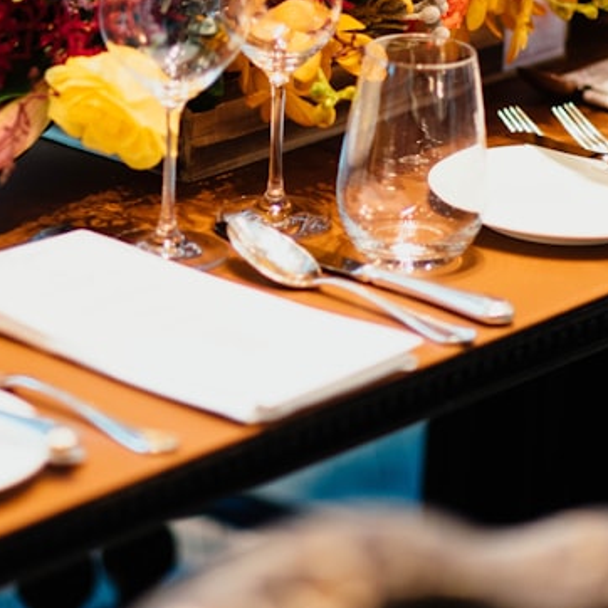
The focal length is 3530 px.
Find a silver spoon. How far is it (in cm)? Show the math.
Location: (311, 274)
Edges: (227, 229), (471, 341)
Size in the image = √((471 - 227)² + (341 - 229)²) = 268 px
True size ≈ 14.7 cm
Depth = focal length · true size / size in the image = 3530 · 14.7 / 268 = 193.6 cm
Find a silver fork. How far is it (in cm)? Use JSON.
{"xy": [19, 382], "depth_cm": 179.4}
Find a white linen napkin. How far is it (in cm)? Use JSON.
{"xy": [172, 328], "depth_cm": 186.4}
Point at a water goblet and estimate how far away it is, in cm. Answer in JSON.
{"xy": [175, 10], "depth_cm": 190.3}
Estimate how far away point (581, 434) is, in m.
2.452
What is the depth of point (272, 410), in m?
1.768
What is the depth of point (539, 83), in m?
2.259
